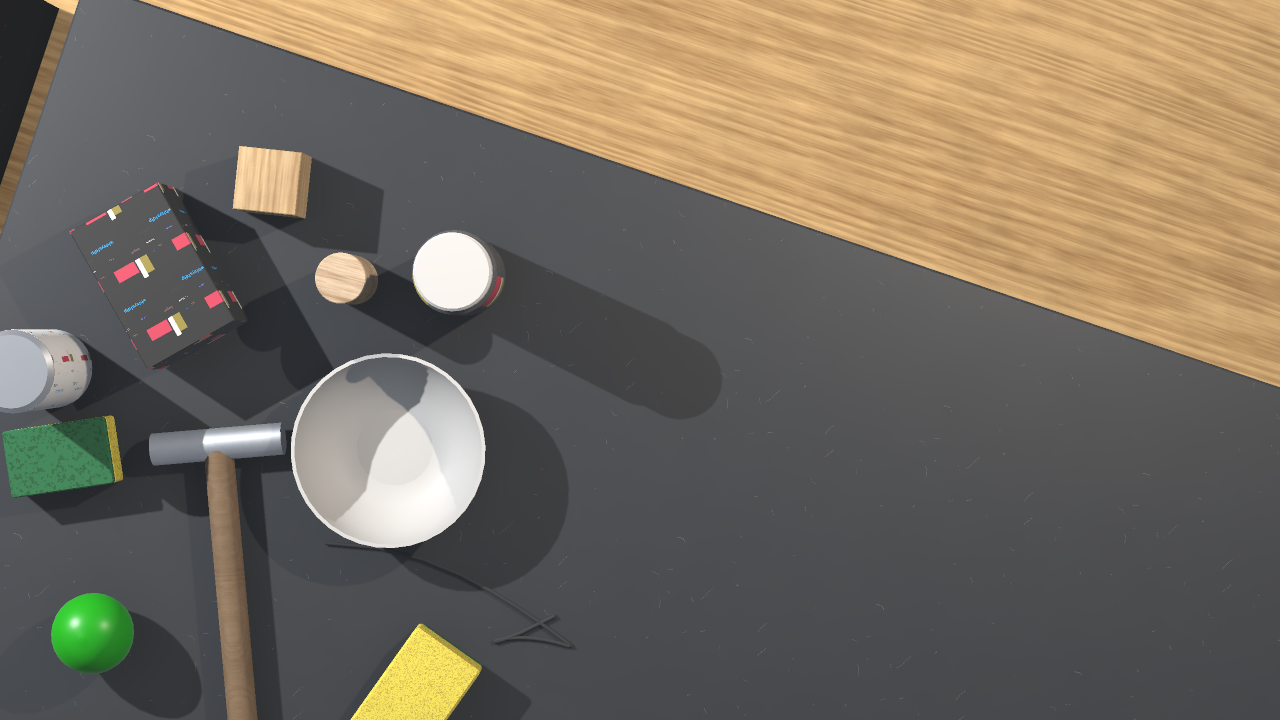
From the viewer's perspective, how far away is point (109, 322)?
1.763 meters

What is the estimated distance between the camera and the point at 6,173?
8.133 feet

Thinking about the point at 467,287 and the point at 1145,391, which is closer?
the point at 467,287

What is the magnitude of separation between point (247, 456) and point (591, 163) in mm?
379

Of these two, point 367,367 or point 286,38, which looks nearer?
point 367,367

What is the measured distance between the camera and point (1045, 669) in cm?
176.6

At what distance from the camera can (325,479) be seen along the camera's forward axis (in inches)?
68.72

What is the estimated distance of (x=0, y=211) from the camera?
2.480 metres

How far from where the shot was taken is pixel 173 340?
66.92 inches

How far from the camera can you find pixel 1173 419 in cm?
176.2

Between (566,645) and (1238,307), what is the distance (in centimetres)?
109.6

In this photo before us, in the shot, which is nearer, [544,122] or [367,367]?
[367,367]

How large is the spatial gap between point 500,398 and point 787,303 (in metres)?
0.255

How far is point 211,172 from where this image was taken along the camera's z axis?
5.777ft

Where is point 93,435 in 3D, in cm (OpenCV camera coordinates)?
(-45.4, 6.3, 173.1)

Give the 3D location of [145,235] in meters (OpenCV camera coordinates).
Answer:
(-0.403, -0.101, 1.699)

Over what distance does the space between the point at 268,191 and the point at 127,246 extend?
0.401 feet
